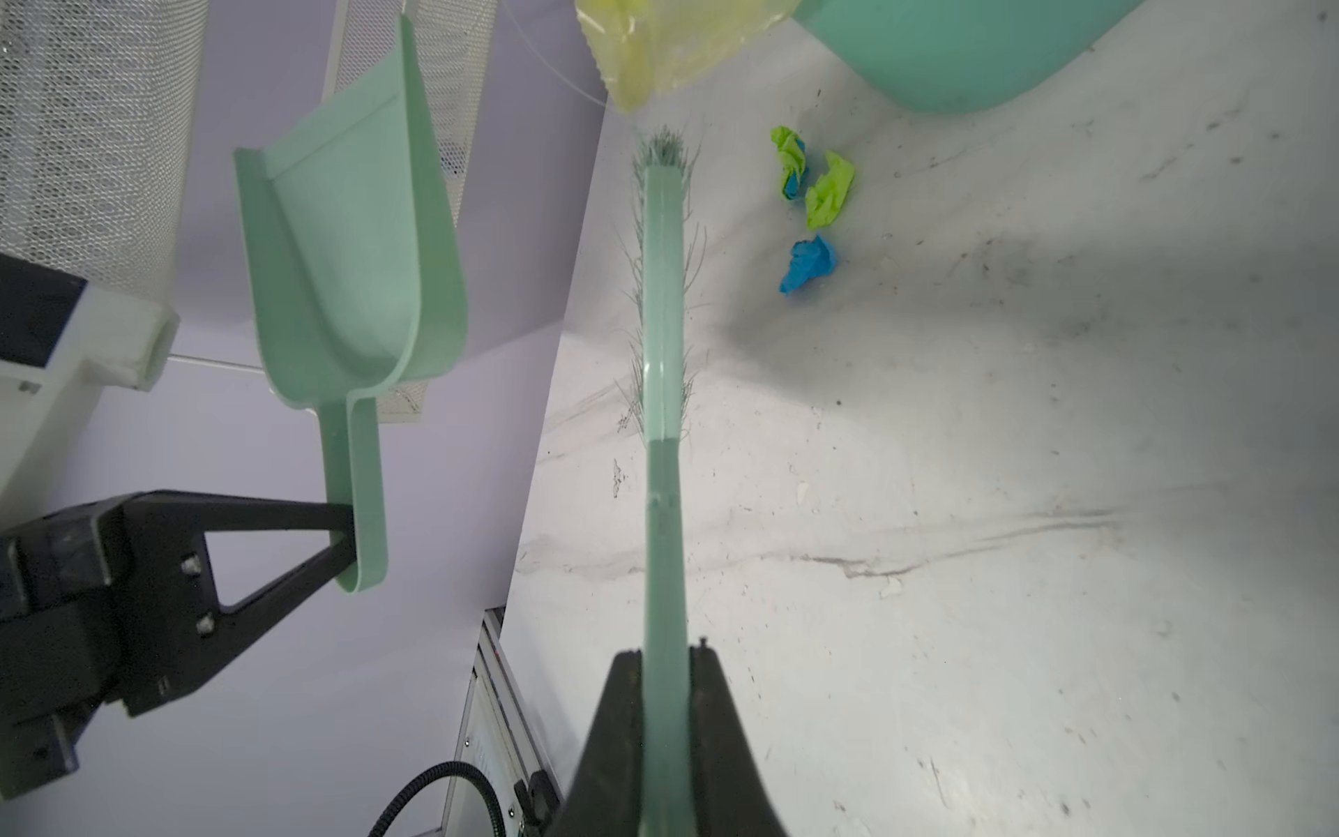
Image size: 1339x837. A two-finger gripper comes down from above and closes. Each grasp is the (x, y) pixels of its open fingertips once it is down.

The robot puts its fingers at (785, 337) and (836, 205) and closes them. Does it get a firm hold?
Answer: No

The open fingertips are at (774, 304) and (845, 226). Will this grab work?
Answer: Yes

